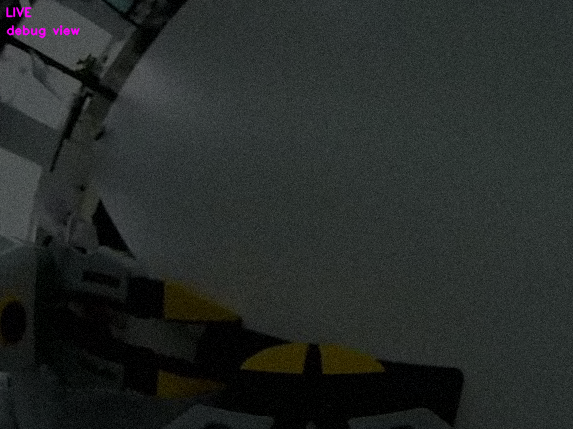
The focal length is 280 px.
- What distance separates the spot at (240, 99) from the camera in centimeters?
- roughly 23.7 cm
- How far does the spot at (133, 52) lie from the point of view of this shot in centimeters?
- roughly 164.2 cm
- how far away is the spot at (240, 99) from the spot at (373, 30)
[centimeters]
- roughly 13.2 cm
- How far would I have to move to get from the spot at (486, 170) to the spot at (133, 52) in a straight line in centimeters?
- roughly 236.2 cm
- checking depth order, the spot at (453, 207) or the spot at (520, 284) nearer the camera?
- the spot at (520, 284)
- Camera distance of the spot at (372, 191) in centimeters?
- roughly 14.0 cm
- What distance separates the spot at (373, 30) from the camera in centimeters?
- roughly 17.3 cm
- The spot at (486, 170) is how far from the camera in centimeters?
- roughly 10.7 cm
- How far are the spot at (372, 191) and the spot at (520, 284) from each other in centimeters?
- roughly 8.9 cm
